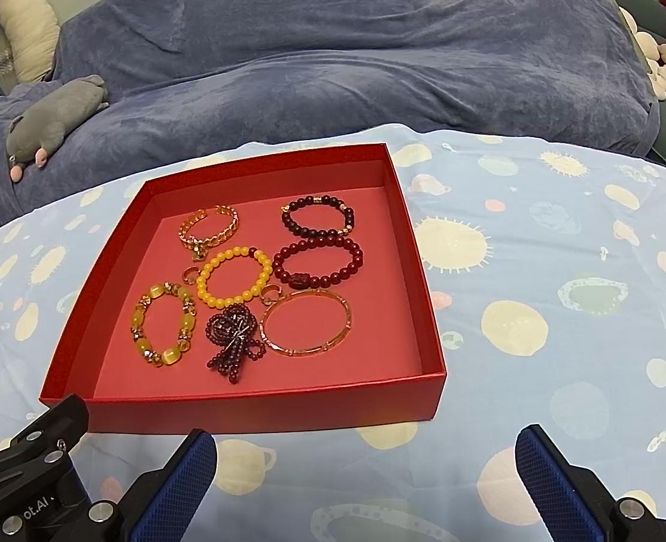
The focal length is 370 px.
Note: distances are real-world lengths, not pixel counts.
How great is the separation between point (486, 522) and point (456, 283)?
0.163m

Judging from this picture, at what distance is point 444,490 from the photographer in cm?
15.6

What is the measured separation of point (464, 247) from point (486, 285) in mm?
43

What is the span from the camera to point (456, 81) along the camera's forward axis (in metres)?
0.794

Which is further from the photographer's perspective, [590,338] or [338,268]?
[338,268]

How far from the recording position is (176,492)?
0.237 ft

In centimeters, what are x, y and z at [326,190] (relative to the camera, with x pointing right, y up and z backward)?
(-0.7, 7.8, -35.3)

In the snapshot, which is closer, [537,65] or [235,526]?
[235,526]

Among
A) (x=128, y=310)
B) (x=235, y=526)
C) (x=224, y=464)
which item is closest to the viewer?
(x=235, y=526)

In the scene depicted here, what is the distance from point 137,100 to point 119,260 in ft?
3.460

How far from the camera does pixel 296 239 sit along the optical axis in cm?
31.0

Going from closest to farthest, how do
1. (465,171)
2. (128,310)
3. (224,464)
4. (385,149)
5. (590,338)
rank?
(224,464)
(590,338)
(128,310)
(385,149)
(465,171)

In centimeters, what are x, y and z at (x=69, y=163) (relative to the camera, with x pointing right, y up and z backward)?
(-74.9, 33.8, -83.2)

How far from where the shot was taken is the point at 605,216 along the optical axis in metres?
0.302

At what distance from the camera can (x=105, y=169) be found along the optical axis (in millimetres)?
833

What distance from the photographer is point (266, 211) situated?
345 millimetres

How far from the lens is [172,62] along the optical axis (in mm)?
1102

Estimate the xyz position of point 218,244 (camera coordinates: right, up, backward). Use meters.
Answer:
(-0.101, 0.026, -0.318)

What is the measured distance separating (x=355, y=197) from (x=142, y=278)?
0.678 ft

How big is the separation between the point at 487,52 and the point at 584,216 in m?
0.918

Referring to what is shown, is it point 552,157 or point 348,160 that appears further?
point 552,157

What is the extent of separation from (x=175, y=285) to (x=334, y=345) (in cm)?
14.4

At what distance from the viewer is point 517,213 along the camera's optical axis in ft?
1.018
